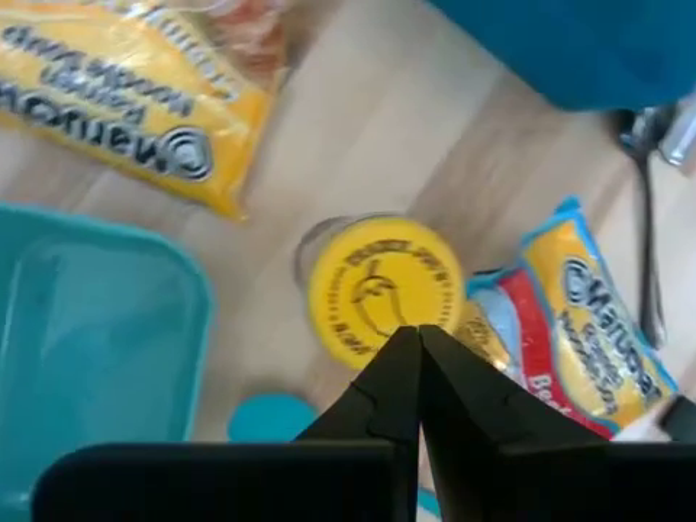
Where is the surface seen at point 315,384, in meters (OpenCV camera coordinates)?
(-0.017, 0.065, 0.246)

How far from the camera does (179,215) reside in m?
0.23

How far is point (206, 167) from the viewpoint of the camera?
0.20m

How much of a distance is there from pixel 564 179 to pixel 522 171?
2.7 centimetres

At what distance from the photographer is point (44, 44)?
0.18 m

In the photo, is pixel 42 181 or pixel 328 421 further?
pixel 42 181

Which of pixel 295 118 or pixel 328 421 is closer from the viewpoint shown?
pixel 328 421

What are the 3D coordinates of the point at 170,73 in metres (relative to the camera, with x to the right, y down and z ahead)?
(-0.069, -0.073, 0.188)

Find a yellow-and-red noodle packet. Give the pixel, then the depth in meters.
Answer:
[593, 322], 0.216 meters

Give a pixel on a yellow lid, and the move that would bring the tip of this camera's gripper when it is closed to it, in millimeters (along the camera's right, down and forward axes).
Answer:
[380, 287], offset (-8, -12, 29)

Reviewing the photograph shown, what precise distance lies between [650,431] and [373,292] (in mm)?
255

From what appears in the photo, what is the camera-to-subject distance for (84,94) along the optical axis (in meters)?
0.18

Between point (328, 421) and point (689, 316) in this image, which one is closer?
point (328, 421)

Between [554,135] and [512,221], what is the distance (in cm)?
5.5

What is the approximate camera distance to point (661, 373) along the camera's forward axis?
23.6 centimetres

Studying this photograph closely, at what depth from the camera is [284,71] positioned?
23.4 centimetres

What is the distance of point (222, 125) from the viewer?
203mm

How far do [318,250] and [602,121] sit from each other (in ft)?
0.60

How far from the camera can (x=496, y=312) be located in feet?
0.68

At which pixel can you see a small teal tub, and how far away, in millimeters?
(51, 341), 225 millimeters
